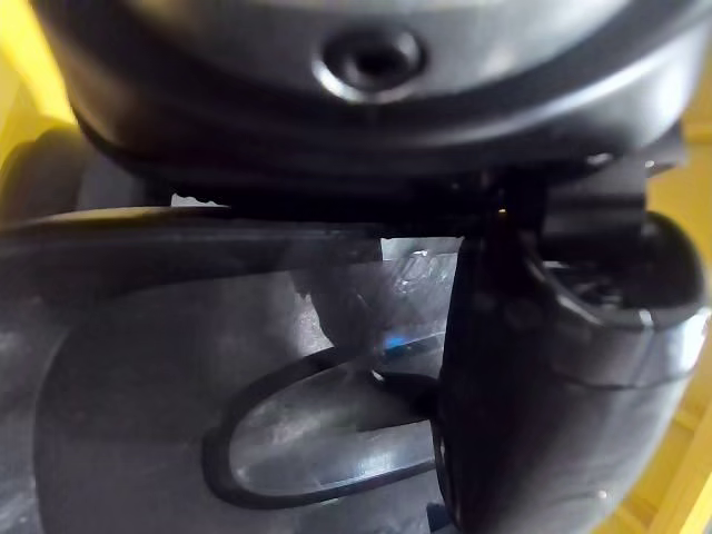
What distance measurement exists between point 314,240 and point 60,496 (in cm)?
8.8

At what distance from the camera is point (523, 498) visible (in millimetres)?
67

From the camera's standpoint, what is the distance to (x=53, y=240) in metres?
0.066

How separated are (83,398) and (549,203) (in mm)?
106

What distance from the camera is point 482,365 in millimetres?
67

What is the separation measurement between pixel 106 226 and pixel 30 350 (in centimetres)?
3.2

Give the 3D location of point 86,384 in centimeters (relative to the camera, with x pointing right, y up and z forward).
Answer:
(-6.6, -2.3, 7.7)

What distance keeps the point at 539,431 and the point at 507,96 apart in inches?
2.13

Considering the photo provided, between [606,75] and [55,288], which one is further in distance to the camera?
[55,288]

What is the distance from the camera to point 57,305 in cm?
7.0

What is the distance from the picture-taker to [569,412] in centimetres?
5.4

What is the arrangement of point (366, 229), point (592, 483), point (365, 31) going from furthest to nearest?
point (366, 229) > point (592, 483) > point (365, 31)

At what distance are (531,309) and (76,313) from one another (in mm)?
93

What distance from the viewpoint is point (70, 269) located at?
69mm

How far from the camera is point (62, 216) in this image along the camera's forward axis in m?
0.076

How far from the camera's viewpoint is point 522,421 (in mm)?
60

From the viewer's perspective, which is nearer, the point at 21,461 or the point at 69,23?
the point at 69,23

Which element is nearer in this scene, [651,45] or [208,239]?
[651,45]

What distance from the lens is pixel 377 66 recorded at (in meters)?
0.043

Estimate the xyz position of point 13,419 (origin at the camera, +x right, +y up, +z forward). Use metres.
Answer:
(-0.078, -0.029, 0.070)

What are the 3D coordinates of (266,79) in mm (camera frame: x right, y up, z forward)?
(-14, 27, 44)

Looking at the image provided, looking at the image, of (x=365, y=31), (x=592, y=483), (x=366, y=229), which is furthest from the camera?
(x=366, y=229)
